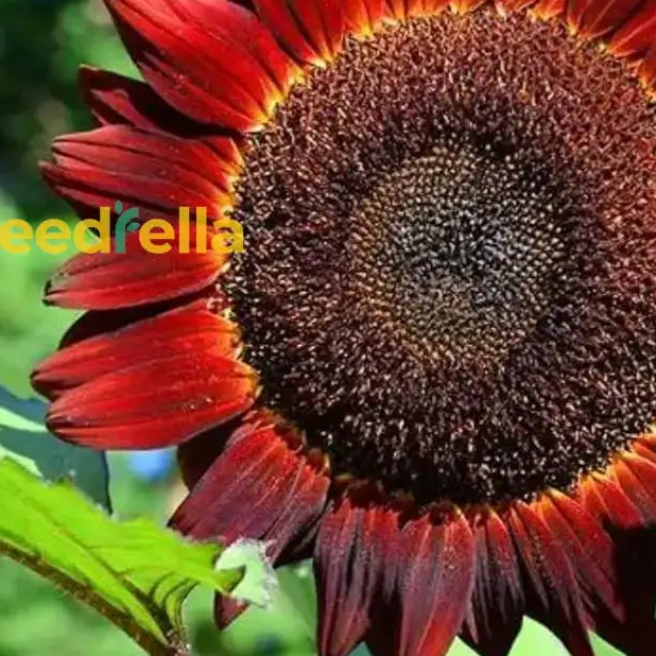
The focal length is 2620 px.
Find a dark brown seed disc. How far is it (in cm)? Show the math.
Position in the image: (469, 258)
Opposite edges: (465, 500), (482, 12)
Apparent size = √((482 - 465)² + (500 - 12)²) = 488 px
Actual size ≈ 8.4 cm
Depth = focal length · actual size / apparent size = 2620 · 8.4 / 488 = 45.1 cm
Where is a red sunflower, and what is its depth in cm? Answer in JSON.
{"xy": [480, 260], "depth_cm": 44.9}
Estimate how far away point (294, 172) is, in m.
0.456
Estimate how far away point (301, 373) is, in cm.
44.4
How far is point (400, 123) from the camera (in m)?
0.454
